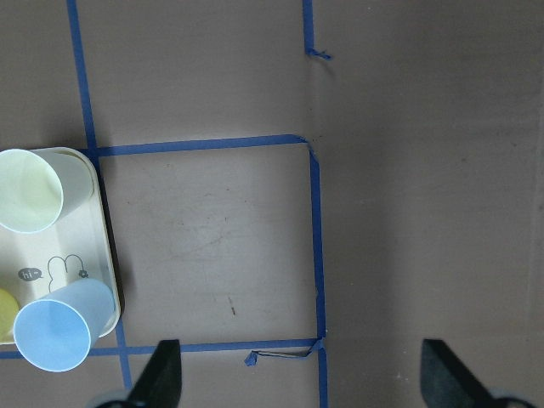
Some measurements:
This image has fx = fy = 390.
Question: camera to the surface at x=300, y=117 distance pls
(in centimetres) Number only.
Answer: 42

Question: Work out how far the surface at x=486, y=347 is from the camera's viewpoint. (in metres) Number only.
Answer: 0.46

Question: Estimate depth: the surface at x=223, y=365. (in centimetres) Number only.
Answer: 48

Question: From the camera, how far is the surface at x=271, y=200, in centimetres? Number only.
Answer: 43

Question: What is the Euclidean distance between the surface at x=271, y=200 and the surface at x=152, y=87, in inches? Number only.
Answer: 7

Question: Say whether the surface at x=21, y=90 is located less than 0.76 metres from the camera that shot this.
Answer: yes

